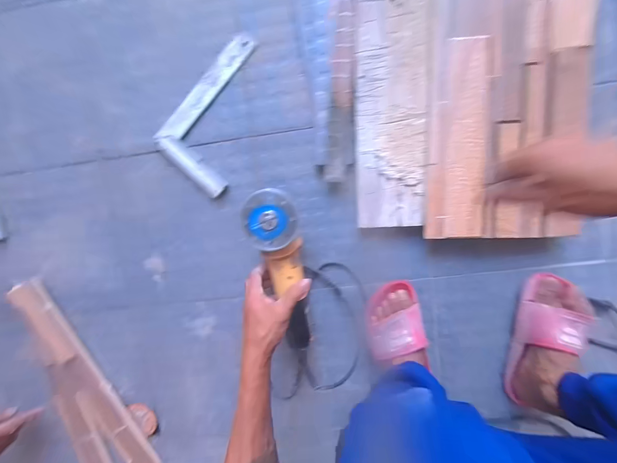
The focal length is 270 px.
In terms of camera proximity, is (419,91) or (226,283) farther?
(226,283)

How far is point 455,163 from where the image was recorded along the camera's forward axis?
0.425 meters

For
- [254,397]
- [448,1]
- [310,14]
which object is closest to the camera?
[254,397]

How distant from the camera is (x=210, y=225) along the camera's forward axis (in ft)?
1.688

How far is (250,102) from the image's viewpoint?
1.595 feet

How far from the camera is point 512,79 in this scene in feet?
1.350

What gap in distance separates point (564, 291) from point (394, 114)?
16.16 inches

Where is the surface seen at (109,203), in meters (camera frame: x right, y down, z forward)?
(-0.406, -0.057, 0.548)

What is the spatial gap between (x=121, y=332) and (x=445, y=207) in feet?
2.182

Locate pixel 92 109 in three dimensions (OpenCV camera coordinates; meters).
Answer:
(-0.412, -0.233, 0.512)

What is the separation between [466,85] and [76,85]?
2.249 ft

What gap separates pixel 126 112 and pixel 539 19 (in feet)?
2.329

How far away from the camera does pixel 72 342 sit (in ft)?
1.836

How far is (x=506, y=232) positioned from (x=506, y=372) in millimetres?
247

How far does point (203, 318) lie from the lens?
0.529 metres

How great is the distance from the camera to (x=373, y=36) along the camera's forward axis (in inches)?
17.36

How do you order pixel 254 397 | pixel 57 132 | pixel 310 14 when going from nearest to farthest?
pixel 254 397 < pixel 310 14 < pixel 57 132

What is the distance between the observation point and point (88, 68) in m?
0.493

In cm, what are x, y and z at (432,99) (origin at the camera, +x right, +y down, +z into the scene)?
(19.8, -21.0, 42.7)

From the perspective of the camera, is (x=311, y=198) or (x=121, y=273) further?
(x=121, y=273)

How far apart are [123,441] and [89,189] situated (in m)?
0.540

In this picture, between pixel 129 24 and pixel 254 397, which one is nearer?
pixel 254 397

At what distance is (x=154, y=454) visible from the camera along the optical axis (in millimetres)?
604
